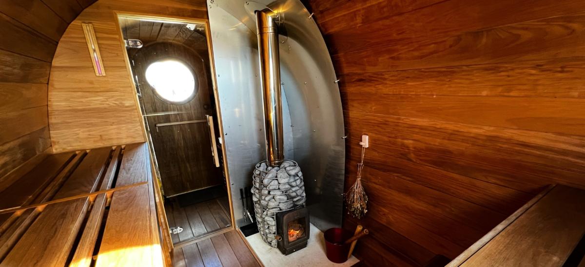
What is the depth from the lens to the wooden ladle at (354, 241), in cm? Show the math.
Edge pixels: (368, 229), (347, 257)
Actual span parallel to the image plane ~ 27.2 cm
Apparent span = sqrt((368 - 347)**2 + (257 - 229)**2) = 35 px
Focal length ~ 220 px
Depth = focal length * actual span / apparent span = 220 * 27.2 / 35 = 171.0 cm
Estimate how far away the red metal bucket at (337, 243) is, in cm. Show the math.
Edge pixels: (337, 227), (337, 263)
Actual span parallel to the image plane ~ 30.0 cm
Apparent span = 263 - 227 = 36 px
Depth = focal length * actual span / apparent span = 220 * 30.0 / 36 = 183.3 cm
